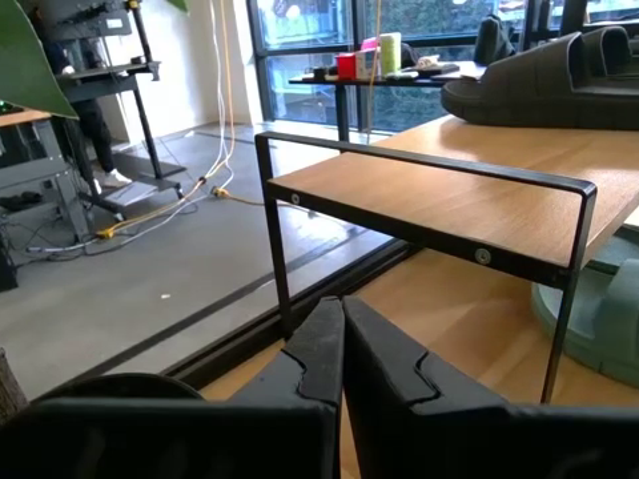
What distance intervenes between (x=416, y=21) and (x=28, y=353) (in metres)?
3.346

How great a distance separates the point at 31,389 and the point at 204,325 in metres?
0.656

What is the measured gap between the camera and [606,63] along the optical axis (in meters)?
0.436

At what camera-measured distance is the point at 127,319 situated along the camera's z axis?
186.3cm

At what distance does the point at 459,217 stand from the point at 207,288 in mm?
1930

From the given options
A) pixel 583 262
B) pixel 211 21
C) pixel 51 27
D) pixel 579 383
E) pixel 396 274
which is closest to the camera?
pixel 583 262

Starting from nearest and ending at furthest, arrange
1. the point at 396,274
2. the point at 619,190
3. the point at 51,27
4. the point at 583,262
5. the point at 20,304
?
the point at 583,262 → the point at 619,190 → the point at 396,274 → the point at 20,304 → the point at 51,27

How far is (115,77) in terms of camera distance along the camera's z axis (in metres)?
2.828

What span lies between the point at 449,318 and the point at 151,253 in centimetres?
235.7

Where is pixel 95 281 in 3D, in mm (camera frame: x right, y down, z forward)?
(-1185, 221, 2211)

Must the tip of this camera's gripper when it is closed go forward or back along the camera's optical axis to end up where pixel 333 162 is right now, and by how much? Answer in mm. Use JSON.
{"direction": "forward", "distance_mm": 228}

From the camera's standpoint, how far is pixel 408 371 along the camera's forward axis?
67 mm

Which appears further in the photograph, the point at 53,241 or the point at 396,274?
the point at 53,241

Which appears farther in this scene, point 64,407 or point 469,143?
point 469,143

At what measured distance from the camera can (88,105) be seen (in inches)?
119.22

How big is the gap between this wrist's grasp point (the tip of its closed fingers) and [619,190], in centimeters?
21.5

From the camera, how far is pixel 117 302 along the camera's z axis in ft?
6.557

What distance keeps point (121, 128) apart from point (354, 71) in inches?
117.31

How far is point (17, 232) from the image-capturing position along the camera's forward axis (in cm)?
250.8

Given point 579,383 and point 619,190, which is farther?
point 579,383

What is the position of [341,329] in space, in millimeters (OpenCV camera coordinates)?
(4, 18, 85)

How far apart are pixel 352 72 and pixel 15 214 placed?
210.2 cm

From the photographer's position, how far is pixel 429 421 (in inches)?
2.03

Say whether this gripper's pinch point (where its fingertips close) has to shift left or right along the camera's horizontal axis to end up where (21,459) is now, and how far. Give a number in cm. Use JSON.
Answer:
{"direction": "left", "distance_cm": 3.1}

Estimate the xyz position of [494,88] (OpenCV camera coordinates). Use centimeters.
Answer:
(15.9, -13.8, 40.0)

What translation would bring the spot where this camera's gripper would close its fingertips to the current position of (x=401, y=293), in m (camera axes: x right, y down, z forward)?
(0.071, 0.031, 0.298)

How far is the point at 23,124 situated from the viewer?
98.37 inches
